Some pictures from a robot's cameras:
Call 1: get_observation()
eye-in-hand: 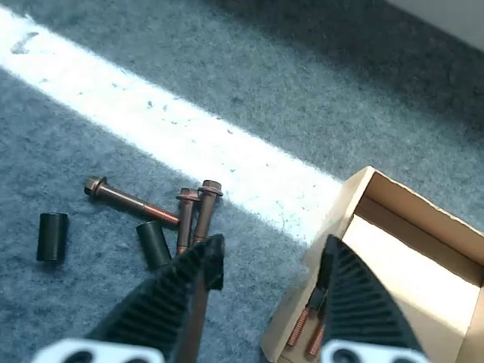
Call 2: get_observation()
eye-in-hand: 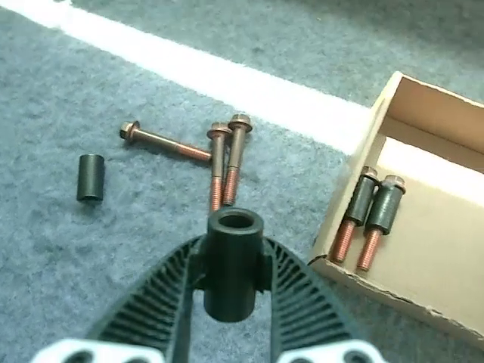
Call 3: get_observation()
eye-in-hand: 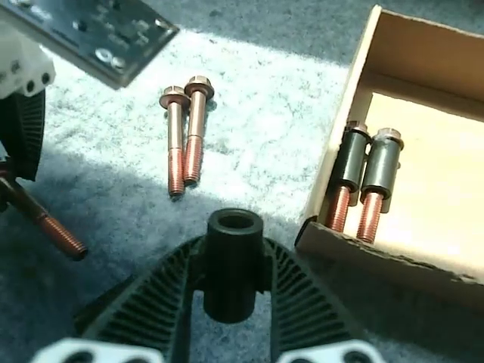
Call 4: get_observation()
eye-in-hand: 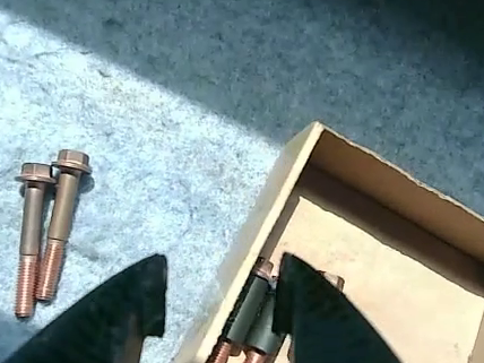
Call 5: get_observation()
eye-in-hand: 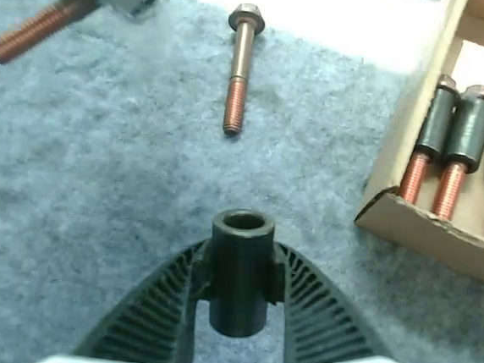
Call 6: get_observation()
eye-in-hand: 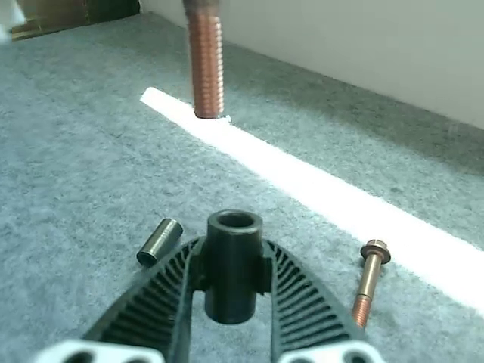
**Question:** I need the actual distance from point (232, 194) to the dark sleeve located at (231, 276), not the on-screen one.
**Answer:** around 182 millimeters

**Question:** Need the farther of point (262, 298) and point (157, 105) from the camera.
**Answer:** point (157, 105)

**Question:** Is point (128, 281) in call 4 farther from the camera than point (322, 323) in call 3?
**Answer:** yes

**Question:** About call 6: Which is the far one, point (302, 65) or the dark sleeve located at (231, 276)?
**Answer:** point (302, 65)

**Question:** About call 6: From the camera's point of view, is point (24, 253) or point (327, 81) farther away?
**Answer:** point (327, 81)

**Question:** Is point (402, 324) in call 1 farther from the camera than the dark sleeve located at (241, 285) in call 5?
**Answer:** no

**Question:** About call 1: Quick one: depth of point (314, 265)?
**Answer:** around 236 millimeters

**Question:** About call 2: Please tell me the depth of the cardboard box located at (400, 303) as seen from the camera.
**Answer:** around 200 millimeters

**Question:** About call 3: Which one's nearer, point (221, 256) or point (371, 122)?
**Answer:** point (221, 256)

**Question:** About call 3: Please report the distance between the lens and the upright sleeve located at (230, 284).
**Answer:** around 113 millimeters

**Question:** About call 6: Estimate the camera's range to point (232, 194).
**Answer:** around 293 millimeters

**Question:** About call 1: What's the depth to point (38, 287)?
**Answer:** around 248 millimeters

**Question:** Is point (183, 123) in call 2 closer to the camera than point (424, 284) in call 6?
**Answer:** no

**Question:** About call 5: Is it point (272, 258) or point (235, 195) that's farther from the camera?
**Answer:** point (235, 195)

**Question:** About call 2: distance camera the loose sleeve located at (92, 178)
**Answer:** around 250 millimeters

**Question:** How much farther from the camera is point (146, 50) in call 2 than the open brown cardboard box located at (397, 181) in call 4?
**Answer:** 53 millimeters

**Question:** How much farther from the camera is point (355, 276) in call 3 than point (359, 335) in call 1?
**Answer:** 108 millimeters

